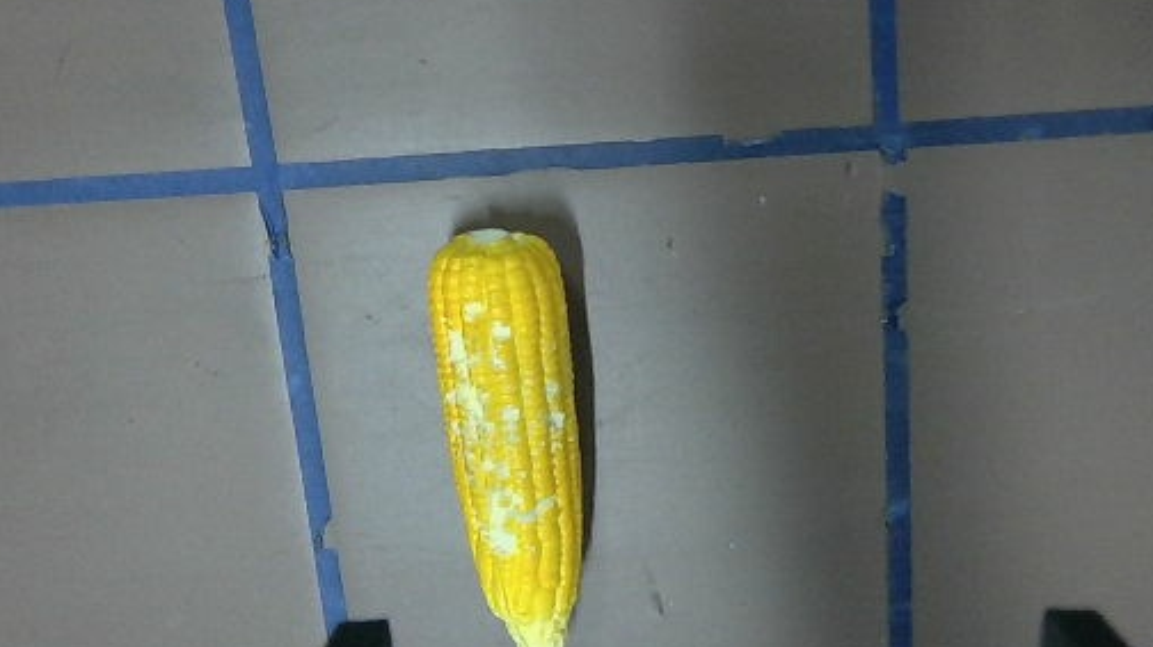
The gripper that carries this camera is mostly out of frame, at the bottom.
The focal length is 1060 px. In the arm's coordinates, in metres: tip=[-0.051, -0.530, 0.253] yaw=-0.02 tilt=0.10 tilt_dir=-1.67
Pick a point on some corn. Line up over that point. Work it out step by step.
Corn: pixel (499, 321)
Where the gripper would land: (667, 272)
Offset right in the image ≈ -0.060 m
Offset up in the image ≈ -0.006 m
Image right, in the arm's axes = (cos(yaw), sin(yaw)) = (cos(-0.02), sin(-0.02)) = (1.000, -0.020)
Image up, in the arm's axes = (-sin(yaw), cos(yaw)) = (0.020, 1.000)
Move = offset right * image right + offset up * image up = -0.060 * (1.000, -0.020) + (-0.006) * (0.020, 1.000) = (-0.060, -0.005) m
New position = tip + move = (-0.051, -0.530) + (-0.060, -0.005) = (-0.111, -0.535) m
Distance to move = sqrt((-0.060)^2 + (-0.005)^2) = 0.060 m
Lined up before the move (within 0.02 m)? 0.060 >= 0.02, so no
